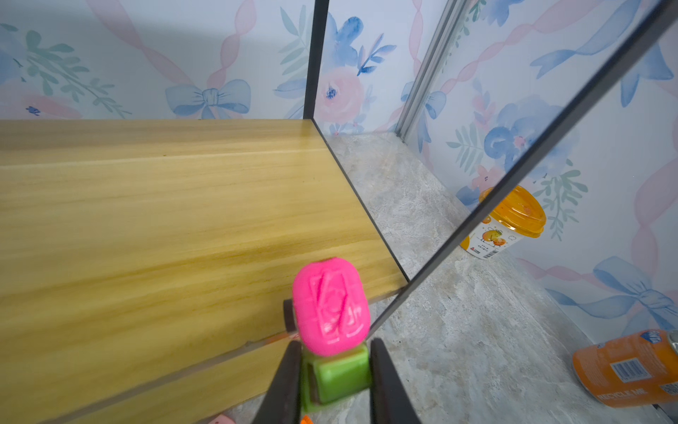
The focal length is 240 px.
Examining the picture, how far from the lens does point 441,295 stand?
37.2 centimetres

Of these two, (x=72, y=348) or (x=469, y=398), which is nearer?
(x=72, y=348)

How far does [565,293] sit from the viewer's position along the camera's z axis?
461 millimetres

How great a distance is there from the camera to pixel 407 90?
643mm

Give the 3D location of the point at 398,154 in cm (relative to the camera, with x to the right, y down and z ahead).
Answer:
(16.4, -14.9, 61.0)

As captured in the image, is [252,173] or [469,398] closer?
[252,173]

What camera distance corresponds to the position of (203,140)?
8.13 inches

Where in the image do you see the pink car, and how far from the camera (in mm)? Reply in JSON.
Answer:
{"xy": [330, 305], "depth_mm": 78}

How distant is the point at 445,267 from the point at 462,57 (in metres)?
0.455

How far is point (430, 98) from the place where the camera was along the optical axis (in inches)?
25.06

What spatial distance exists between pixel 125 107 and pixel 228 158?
347mm

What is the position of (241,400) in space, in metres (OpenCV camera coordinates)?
(-0.091, 0.169, 0.234)

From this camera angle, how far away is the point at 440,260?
0.128 metres

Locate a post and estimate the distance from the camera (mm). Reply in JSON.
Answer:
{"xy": [514, 176], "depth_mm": 87}

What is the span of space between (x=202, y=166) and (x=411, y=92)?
62.6cm

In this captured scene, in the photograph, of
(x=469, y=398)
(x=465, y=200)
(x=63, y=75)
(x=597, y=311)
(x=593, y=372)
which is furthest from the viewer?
(x=465, y=200)

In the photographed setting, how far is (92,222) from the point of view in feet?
0.454

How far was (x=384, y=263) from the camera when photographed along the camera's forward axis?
167mm

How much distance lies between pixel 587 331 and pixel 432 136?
500mm
